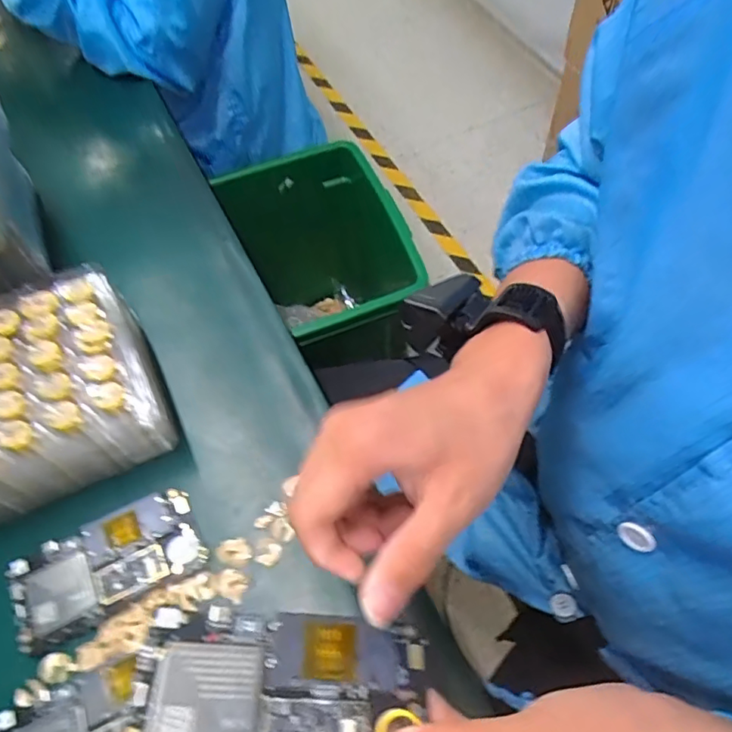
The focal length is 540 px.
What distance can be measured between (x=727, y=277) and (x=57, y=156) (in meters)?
0.74

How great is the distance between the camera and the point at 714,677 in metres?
0.28

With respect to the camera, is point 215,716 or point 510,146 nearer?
point 215,716

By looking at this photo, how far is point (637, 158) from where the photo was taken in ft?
0.92

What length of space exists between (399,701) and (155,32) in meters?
0.73

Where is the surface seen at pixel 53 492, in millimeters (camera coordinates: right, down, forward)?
(-222, 91, 375)

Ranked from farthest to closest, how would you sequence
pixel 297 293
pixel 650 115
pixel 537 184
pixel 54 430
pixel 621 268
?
pixel 297 293, pixel 537 184, pixel 54 430, pixel 621 268, pixel 650 115

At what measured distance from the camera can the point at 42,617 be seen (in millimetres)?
337

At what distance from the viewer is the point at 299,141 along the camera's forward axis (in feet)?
3.51

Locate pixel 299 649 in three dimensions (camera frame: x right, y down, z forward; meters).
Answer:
(-0.030, 0.127, 0.229)

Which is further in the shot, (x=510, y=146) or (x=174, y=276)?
(x=510, y=146)

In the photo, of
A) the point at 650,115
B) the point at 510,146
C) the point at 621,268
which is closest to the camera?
the point at 650,115

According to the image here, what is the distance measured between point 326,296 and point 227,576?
734 millimetres

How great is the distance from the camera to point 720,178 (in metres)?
0.23

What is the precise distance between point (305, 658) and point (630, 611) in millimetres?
217

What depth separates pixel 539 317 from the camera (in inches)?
12.22

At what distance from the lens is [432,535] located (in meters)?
0.24

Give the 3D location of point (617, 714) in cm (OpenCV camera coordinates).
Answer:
(9.7, 13.5, 19.6)

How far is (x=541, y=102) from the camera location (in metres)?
1.73

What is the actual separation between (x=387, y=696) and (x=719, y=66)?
299 mm

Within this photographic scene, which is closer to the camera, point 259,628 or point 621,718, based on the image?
point 621,718

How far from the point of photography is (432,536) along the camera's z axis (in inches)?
9.28

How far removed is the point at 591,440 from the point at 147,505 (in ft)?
1.00
